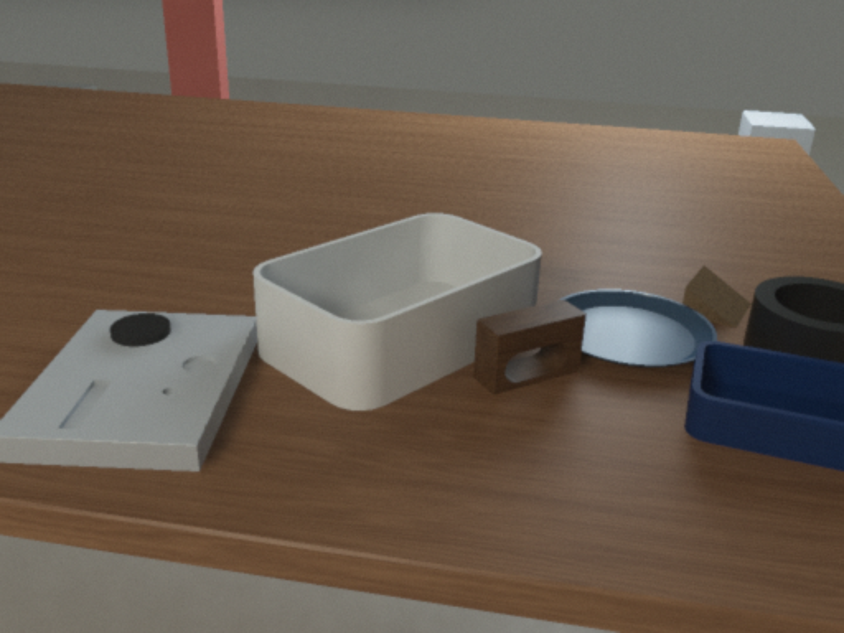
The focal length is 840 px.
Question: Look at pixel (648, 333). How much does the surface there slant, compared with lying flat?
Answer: 0 degrees

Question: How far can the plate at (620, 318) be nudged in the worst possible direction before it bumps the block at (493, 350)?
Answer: 0.5 cm

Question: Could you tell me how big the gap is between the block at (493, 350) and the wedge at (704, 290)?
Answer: 15.1 cm

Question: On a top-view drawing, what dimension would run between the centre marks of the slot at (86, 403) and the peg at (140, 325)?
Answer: 10.3 cm

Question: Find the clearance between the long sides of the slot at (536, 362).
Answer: 2.5 cm

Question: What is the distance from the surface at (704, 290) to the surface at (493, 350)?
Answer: 25.7 cm

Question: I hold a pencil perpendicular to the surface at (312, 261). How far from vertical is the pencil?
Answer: 90 degrees

